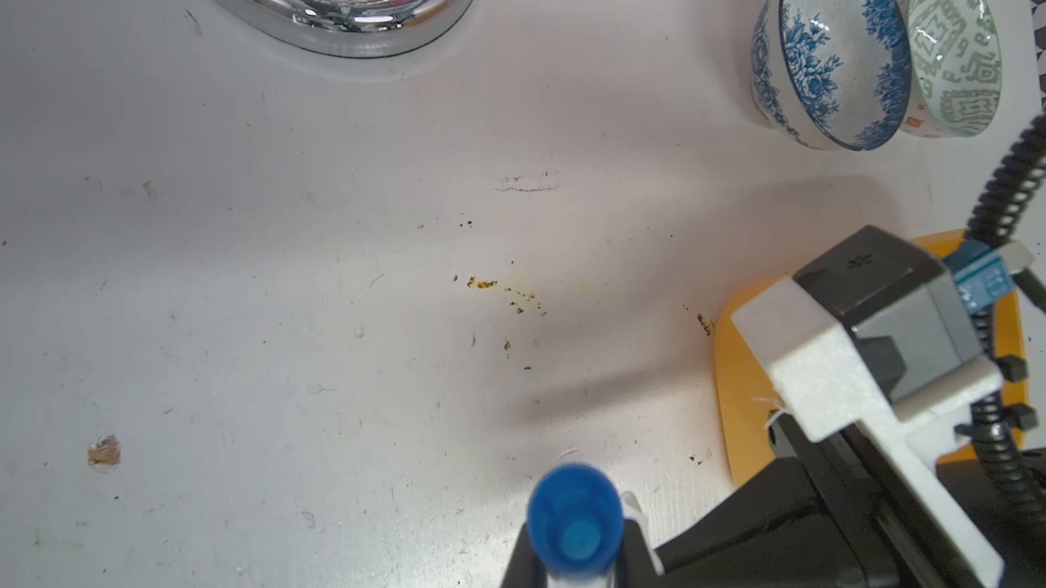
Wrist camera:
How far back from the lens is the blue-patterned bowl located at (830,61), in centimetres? 33.8
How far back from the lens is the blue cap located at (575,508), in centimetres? 7.6
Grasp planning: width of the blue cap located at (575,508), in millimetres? 16
